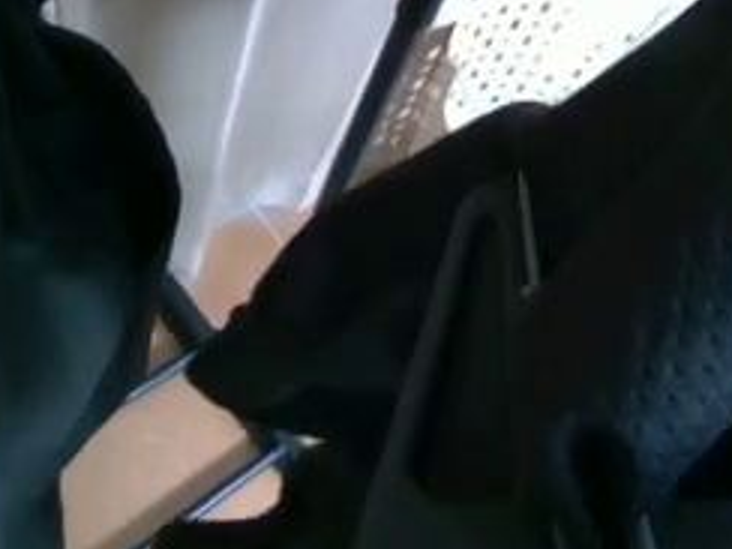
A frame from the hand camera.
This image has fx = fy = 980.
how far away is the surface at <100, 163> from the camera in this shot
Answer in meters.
0.289
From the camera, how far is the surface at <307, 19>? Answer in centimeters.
100.9
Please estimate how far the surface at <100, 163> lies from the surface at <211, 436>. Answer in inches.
39.2
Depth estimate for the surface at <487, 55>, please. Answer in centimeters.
139.6
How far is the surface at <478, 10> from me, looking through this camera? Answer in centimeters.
129.1
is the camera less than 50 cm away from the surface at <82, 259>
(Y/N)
Y.
